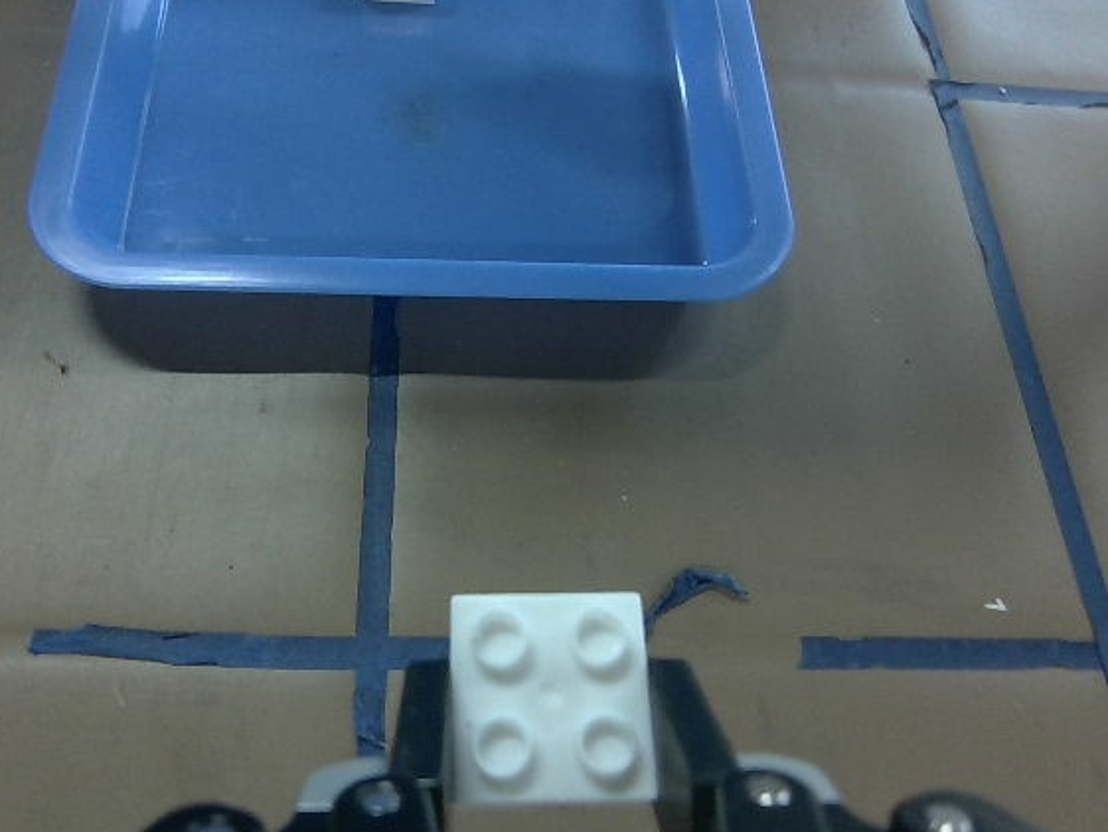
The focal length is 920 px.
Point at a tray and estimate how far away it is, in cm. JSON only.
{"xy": [552, 131], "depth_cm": 37.0}
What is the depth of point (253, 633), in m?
0.279
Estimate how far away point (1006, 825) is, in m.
0.104
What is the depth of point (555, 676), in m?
0.144
